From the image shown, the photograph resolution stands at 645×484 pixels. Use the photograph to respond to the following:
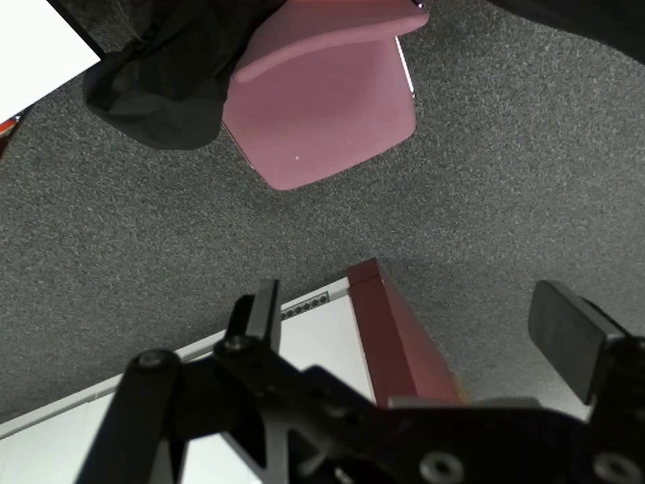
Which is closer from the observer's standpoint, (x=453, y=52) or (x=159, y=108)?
(x=159, y=108)

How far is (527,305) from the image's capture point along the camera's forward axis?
2.871 m

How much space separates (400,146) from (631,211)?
4.463 ft

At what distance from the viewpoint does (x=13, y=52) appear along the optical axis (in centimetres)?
62.1

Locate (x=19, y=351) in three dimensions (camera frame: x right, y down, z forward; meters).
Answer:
(-1.595, 0.580, 2.401)

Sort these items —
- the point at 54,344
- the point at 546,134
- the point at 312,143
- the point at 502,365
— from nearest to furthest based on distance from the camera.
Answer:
the point at 312,143 → the point at 546,134 → the point at 54,344 → the point at 502,365

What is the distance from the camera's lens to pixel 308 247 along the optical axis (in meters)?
2.139

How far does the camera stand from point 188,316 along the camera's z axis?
94.53 inches

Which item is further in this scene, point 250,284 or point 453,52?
point 250,284

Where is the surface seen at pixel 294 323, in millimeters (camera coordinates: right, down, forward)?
(-139, 403, 2286)

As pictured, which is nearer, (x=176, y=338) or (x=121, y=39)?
(x=121, y=39)

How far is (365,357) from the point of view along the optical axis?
6.584 feet

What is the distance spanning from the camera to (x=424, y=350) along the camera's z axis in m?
2.458

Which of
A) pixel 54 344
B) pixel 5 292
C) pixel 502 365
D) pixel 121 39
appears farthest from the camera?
pixel 502 365

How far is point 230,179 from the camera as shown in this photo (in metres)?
1.776

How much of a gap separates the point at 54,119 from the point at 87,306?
41.65 inches

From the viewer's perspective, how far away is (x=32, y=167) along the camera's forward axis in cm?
159.9

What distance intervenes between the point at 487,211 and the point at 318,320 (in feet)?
3.118

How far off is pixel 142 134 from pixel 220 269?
4.961ft

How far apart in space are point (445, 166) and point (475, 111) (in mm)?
257

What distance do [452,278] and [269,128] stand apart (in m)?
1.732

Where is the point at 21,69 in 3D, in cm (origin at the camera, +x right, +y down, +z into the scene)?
(-42.3, -24.2, 64.0)

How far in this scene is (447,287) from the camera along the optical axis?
257.9 centimetres
